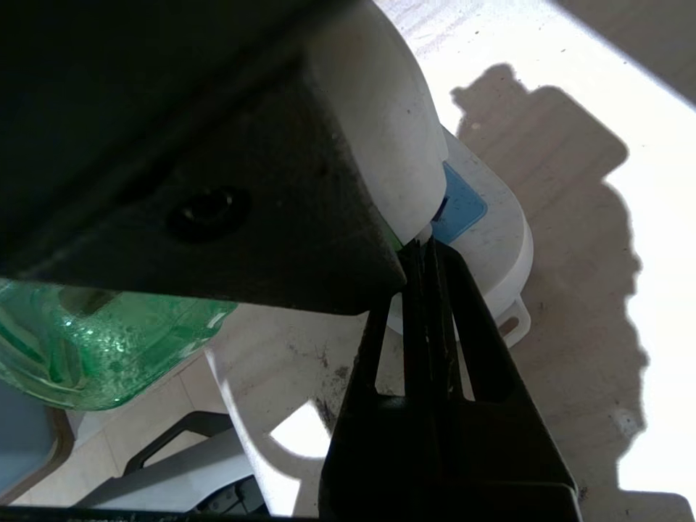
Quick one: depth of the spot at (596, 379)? 5.3 in
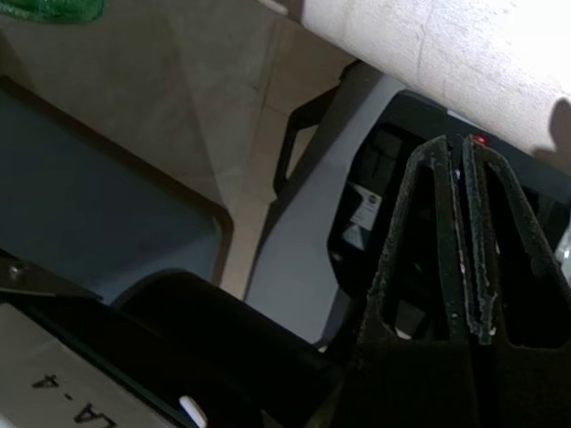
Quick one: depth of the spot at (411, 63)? 10.0 in
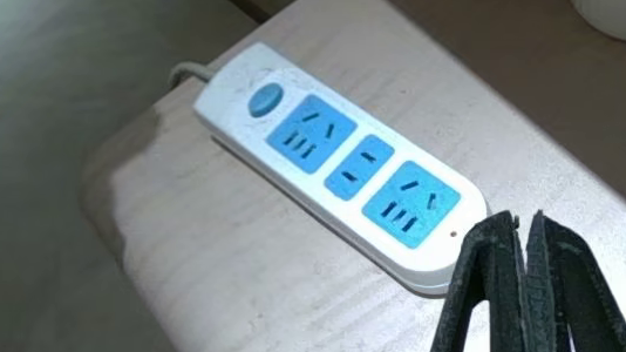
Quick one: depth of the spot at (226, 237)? 15.8 in
